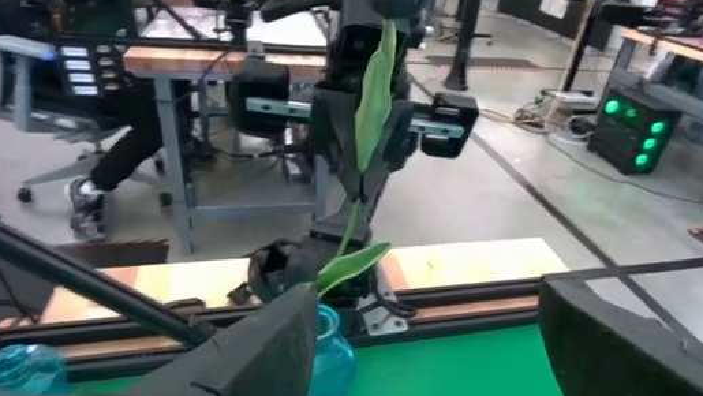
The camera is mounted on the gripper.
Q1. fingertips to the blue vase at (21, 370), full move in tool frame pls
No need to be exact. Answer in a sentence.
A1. The gripper should go 31 centimetres left, 19 centimetres down and 21 centimetres forward.

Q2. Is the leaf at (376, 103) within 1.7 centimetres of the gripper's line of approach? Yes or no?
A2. no

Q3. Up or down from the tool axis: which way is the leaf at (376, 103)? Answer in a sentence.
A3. In the end effector's frame, the vertical direction toward the leaf at (376, 103) is up.

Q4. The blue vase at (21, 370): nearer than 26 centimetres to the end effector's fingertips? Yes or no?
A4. no

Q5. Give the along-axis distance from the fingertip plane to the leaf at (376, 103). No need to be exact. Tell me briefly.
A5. 21 centimetres more.

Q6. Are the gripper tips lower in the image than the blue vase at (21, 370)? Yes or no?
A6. No.

